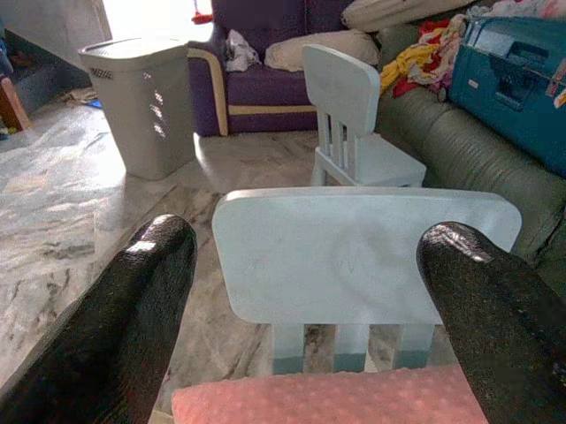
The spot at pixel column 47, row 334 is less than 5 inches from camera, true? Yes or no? Yes
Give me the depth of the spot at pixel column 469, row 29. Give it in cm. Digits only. 111.1
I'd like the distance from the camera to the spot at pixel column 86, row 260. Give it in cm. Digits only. 124.5
